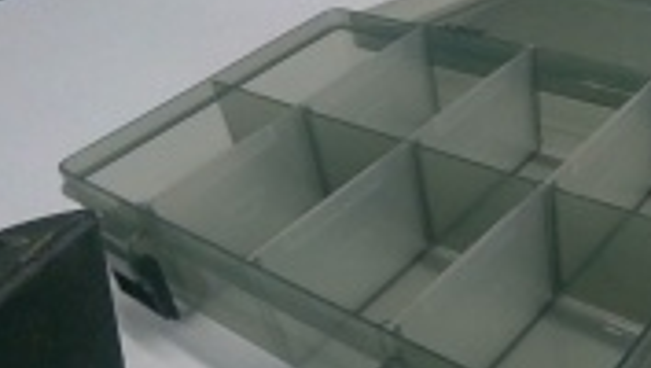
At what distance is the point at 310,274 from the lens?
0.729 ft

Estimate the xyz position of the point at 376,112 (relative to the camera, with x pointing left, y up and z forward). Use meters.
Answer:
(-0.020, 0.026, 0.297)

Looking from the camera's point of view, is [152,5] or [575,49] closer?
[575,49]

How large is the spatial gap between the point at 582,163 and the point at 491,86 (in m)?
0.05

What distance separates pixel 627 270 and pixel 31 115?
30.9 cm

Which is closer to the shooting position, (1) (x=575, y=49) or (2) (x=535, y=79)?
(2) (x=535, y=79)

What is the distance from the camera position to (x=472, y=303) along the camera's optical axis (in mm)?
195

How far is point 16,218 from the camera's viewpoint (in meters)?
0.34

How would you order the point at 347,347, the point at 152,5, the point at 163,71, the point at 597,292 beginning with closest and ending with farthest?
the point at 347,347 → the point at 597,292 → the point at 163,71 → the point at 152,5

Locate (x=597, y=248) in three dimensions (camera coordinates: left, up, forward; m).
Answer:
(-0.072, -0.017, 0.203)

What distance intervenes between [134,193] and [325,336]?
12.0cm

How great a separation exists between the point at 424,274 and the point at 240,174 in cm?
6.6

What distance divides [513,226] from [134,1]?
0.38 metres

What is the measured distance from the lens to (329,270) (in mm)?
228

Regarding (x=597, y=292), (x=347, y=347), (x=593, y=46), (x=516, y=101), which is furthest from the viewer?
(x=593, y=46)

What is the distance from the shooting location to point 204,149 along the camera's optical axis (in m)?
0.31

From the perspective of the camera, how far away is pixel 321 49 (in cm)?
33.2

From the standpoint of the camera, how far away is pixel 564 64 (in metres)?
0.26

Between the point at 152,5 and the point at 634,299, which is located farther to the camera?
the point at 152,5

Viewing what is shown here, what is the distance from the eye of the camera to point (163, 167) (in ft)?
0.97

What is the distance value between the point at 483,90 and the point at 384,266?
0.07 metres

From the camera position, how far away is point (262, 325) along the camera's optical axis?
22.1 centimetres

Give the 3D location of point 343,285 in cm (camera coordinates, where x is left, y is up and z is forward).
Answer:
(-0.6, -3.0, 23.4)
